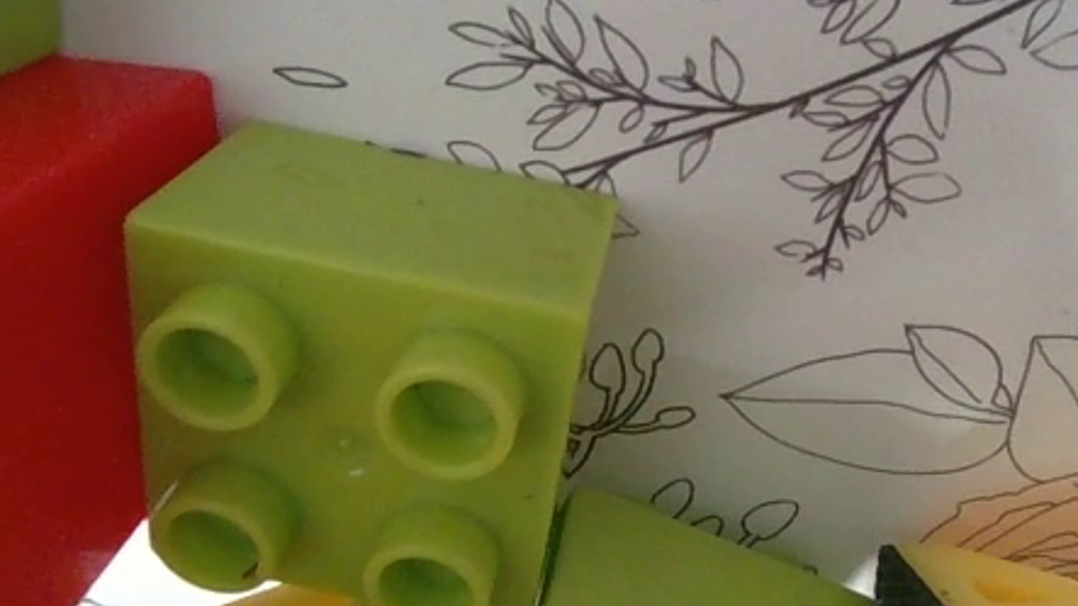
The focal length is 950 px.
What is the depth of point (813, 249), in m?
0.08
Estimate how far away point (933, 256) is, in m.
0.08
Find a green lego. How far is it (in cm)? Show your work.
Position in the image: (363, 315)
Endpoints: (136, 337), (568, 425)
Apparent size = sqrt((568 - 136)**2 + (425 - 337)**2) = 441 px
Physical size ~ 2.9 cm
Distance from the camera = focal length * physical size / apparent size = 950 * 2.9 / 441 = 6.2 cm
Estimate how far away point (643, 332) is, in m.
0.09
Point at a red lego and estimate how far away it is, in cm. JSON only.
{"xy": [1, 412], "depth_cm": 5.8}
